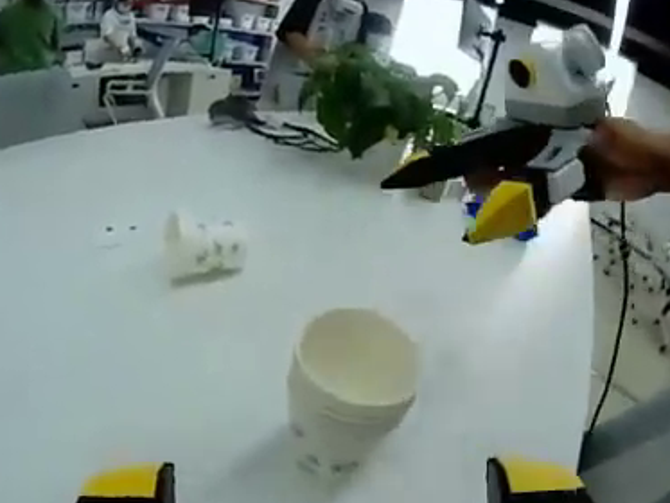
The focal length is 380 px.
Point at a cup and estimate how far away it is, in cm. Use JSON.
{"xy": [351, 379], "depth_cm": 22.1}
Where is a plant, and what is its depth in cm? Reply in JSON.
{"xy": [372, 101], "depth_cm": 68.0}
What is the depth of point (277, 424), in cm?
28.6
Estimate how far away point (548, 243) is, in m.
0.816
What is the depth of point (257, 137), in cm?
97.4
